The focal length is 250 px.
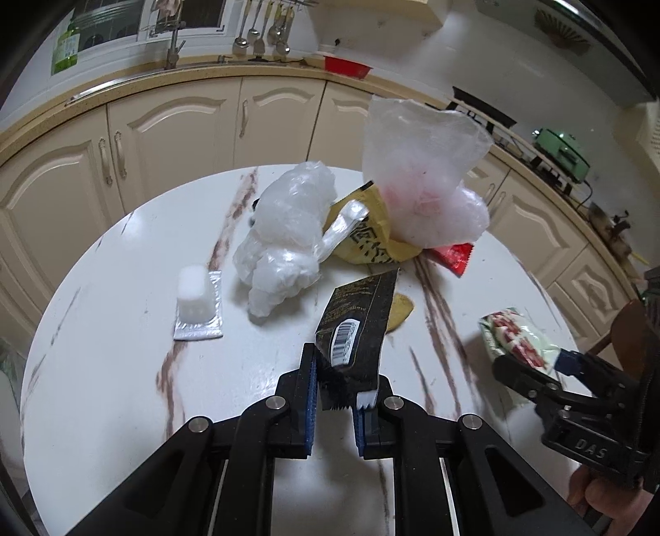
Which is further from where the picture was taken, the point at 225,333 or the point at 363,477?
the point at 225,333

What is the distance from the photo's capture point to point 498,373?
0.472 feet

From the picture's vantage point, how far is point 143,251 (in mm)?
170

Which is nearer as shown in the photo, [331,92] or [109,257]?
[109,257]

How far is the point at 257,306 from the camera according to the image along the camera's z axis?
147 millimetres

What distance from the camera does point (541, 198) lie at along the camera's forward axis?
0.647 metres

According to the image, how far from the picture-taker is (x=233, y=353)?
14.3 cm

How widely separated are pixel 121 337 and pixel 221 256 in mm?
96

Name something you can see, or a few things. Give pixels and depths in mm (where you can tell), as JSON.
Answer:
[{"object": "tall clear plastic bag", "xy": [425, 186]}, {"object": "red wrapper", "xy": [454, 258], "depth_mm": 240}, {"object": "black snack wrapper", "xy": [357, 326], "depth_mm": 105}, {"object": "foil sachet", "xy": [199, 330], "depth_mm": 145}, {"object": "round white marble table", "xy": [123, 371], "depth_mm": 114}, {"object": "yellow wrapper", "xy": [371, 243], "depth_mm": 189}]

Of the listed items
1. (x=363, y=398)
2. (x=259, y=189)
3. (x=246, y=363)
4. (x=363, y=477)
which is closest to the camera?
(x=363, y=398)

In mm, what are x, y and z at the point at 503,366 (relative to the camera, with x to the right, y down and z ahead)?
(111, 48, 139)

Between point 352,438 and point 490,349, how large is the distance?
114mm

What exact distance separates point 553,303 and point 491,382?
0.736 feet

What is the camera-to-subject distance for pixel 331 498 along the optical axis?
0.104 m

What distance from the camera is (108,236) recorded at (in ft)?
0.552

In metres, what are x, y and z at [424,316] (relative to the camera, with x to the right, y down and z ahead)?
(0.073, 0.018, 0.198)

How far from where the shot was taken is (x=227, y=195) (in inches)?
9.27

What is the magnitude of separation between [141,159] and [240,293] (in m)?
0.711
